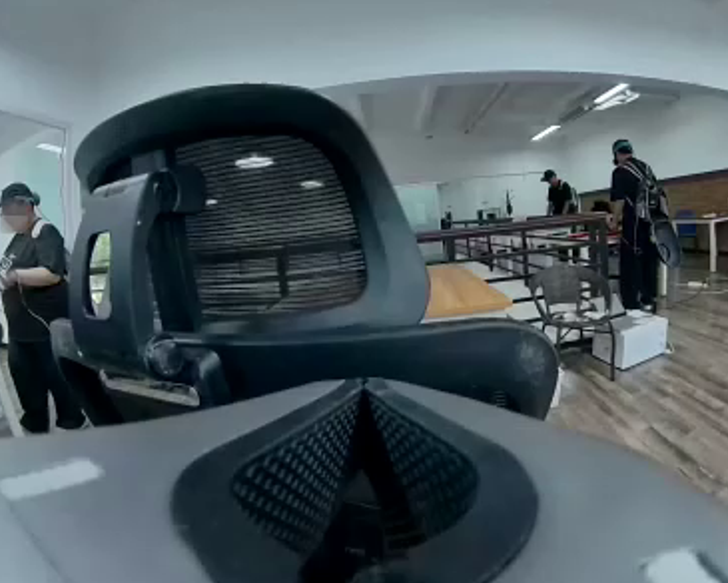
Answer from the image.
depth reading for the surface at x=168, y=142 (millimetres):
197
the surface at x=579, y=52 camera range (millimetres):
1647
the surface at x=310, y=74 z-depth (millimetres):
1933
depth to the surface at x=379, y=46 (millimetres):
1829
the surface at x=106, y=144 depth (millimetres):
189
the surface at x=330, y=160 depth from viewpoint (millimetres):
228
